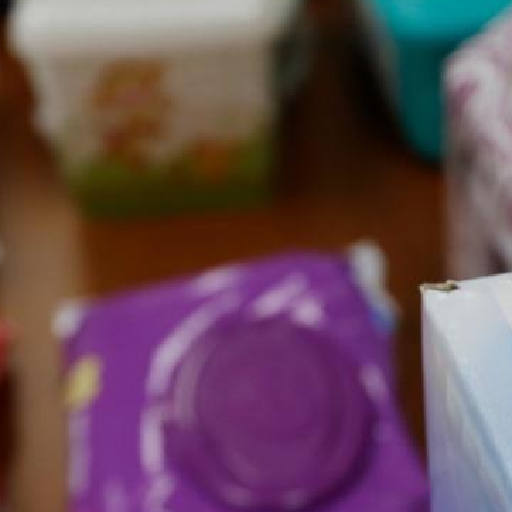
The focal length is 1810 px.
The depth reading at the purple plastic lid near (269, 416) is 612mm.
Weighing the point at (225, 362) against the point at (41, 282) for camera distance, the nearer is the point at (225, 362).
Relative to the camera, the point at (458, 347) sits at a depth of 406mm.
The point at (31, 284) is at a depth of 729mm.
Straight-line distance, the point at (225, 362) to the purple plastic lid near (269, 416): 30mm.
